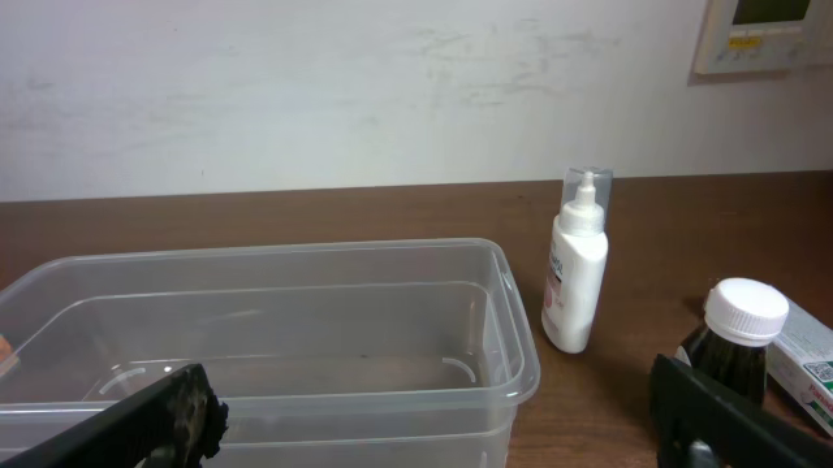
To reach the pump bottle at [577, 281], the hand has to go right.
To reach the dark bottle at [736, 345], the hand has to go right.
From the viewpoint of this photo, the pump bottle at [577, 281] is 29.0 centimeters away.
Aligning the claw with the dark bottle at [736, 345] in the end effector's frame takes 15.7 centimeters to the right and 6.3 centimeters down.
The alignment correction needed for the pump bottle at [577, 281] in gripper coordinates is 11.2 centimeters to the right and 8.0 centimeters down.
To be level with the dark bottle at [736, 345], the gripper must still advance 9.2 centimeters.
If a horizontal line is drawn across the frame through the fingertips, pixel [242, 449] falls below it.
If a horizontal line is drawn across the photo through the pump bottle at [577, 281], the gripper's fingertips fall below it.
